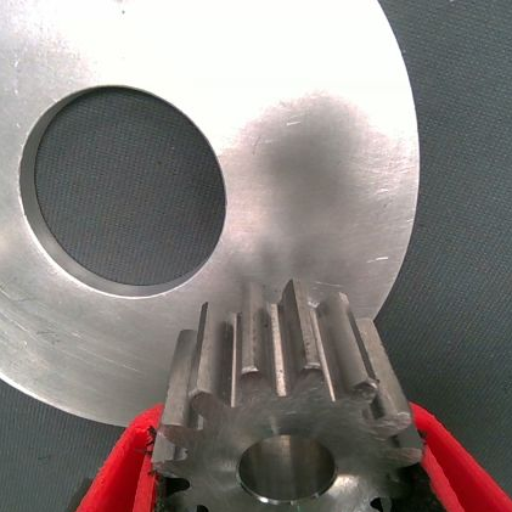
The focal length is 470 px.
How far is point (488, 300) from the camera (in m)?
0.118
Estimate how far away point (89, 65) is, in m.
0.095
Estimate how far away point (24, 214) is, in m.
0.109
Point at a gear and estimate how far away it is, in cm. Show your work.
Pixel: (287, 431)
Opposite edges: (168, 389), (420, 443)
Apparent size = √((420 − 168)² + (443 − 389)²) = 258 px
Physical size ≈ 4.1 cm
Distance from the camera = focal length × physical size ÷ apparent size = 470 × 4.1 ÷ 258 = 7.5 cm
